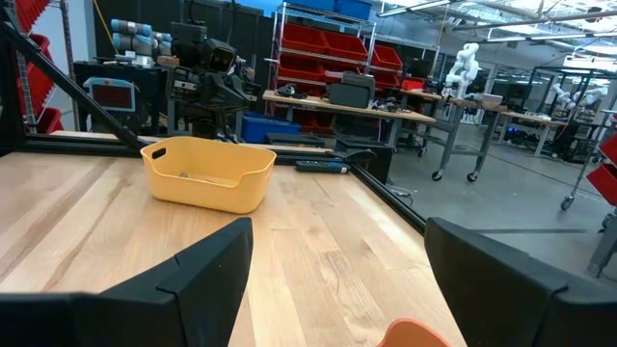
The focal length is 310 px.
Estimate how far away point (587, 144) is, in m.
5.133
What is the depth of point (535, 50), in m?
4.972
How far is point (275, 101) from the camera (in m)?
2.905
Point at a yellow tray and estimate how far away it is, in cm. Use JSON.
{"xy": [208, 173], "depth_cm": 61.0}
